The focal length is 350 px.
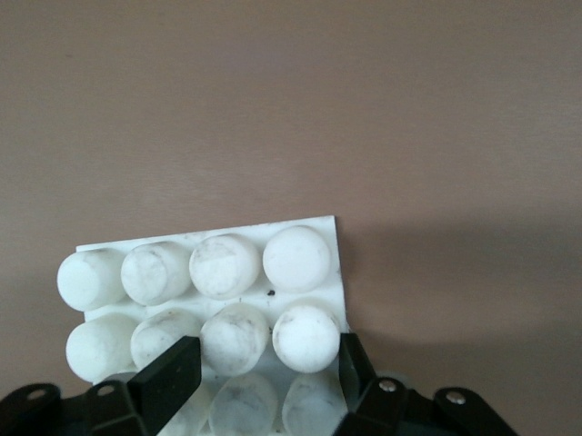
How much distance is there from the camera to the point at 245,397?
0.143 m

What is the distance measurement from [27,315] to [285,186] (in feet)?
0.506

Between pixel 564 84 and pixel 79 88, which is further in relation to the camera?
pixel 79 88

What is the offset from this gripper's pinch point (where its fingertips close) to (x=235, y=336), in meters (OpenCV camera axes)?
(-0.012, -0.013, -0.023)

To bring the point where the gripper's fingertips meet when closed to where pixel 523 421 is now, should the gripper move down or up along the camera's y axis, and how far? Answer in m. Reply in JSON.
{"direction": "down", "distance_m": 0.026}

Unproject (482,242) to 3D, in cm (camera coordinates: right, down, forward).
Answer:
(8.0, 1.0, 14.9)

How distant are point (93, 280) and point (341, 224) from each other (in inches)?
4.33

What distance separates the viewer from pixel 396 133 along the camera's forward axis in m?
0.153

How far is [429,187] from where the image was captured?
0.151 meters

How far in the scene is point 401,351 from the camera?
15.5cm

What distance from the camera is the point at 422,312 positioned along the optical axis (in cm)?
15.3

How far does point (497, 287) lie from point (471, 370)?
38mm

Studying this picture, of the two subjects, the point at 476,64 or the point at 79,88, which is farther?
the point at 79,88

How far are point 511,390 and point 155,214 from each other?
7.04 inches

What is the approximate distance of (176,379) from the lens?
0.423 ft

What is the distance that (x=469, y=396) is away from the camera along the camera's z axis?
0.104m

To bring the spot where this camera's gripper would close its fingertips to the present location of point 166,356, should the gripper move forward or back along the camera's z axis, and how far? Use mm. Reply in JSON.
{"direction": "back", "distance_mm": 33}

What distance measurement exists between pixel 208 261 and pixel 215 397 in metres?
0.060

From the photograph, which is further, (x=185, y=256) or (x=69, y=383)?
(x=69, y=383)

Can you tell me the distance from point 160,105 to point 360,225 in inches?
4.39

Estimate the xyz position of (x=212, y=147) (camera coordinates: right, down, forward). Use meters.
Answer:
(-0.038, -0.034, 0.166)

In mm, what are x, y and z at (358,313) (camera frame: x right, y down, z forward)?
(29, 42, 158)

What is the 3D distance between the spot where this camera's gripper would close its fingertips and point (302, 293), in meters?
0.033

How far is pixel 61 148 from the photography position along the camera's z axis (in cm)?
17.9

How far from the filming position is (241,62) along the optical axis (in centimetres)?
16.3
